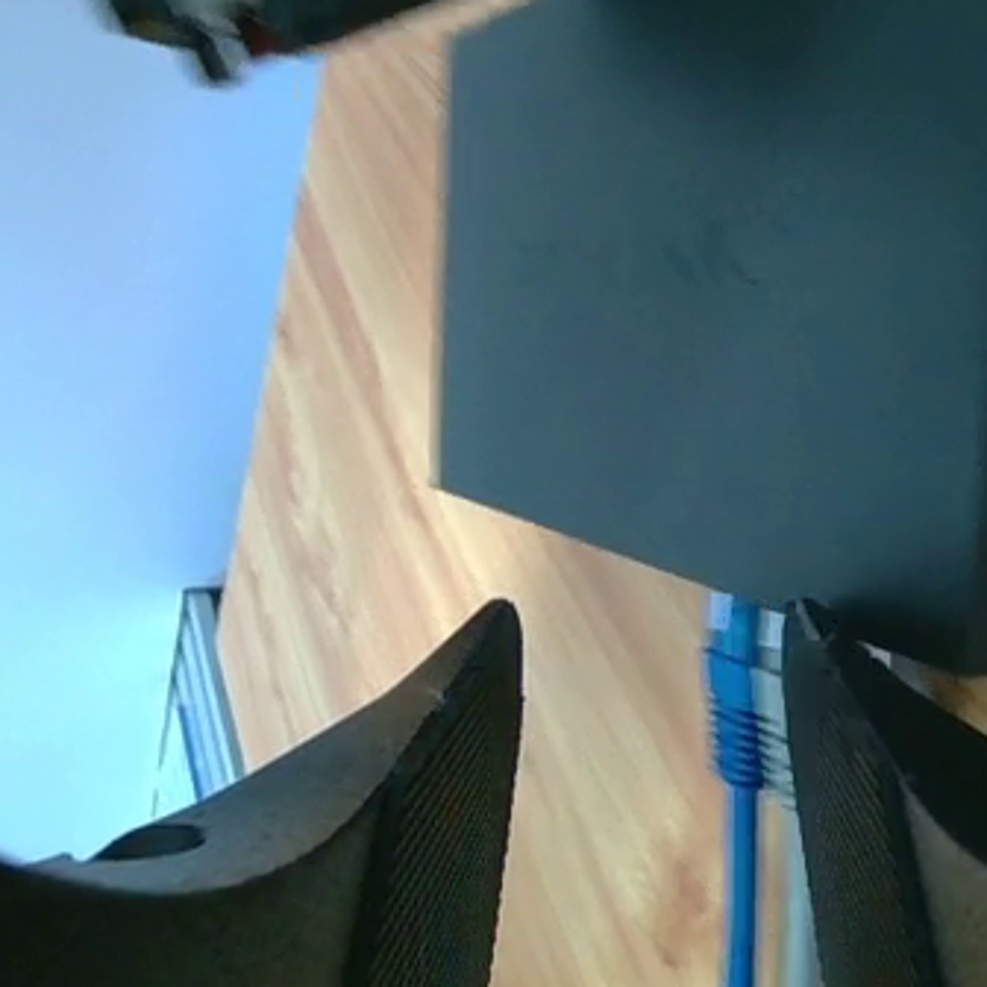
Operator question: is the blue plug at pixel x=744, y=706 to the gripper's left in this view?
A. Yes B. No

B. No

